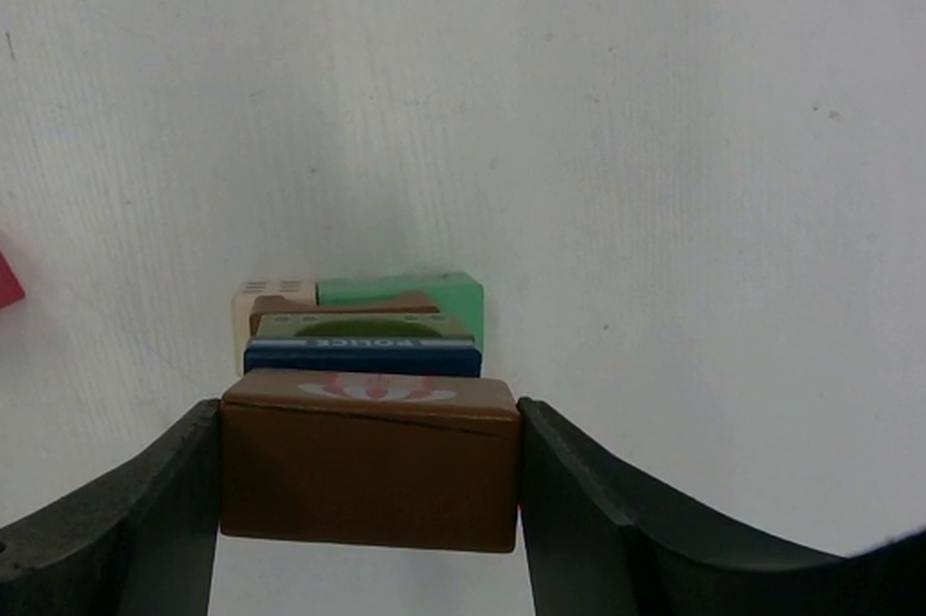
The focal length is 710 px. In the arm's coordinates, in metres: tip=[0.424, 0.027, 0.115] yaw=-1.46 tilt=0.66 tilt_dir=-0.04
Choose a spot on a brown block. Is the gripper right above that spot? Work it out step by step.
Brown block: at (339, 459)
Where the gripper would land: (376, 394)
Gap right in the image ~ -0.009 m
Gap up in the image ~ -0.005 m
Image right, in the arm's axes = (cos(yaw), sin(yaw)) = (cos(-1.46), sin(-1.46)) = (0.111, -0.994)
Image up, in the arm's axes = (-sin(yaw), cos(yaw)) = (0.994, 0.111)
Move = gap right * image right + gap up * image up = -0.009 * (0.111, -0.994) + (-0.005) * (0.994, 0.111) = (-0.006, 0.008) m
Goal = tip + move = (0.424, 0.027) + (-0.006, 0.008) = (0.418, 0.035) m
Length of the move = sqrt((-0.006)**2 + 0.008**2) = 0.010 m
Lined up (within 0.02 m)? 0.010 < 0.02, so yes
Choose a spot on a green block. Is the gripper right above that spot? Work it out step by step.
Green block: at (459, 294)
Where the gripper would land: (376, 394)
Gap right in the image ~ 0.039 m
Gap up in the image ~ 0.001 m
Image right, in the arm's axes = (cos(yaw), sin(yaw)) = (cos(-1.46), sin(-1.46)) = (0.111, -0.994)
Image up, in the arm's axes = (-sin(yaw), cos(yaw)) = (0.994, 0.111)
Move = gap right * image right + gap up * image up = 0.039 * (0.111, -0.994) + 0.001 * (0.994, 0.111) = (0.005, -0.039) m
Goal = tip + move = (0.424, 0.027) + (0.005, -0.039) = (0.429, -0.012) m
Length of the move = sqrt(0.005**2 + (-0.039)**2) = 0.039 m
Lined up (within 0.02 m)? 0.039 >= 0.02, so no
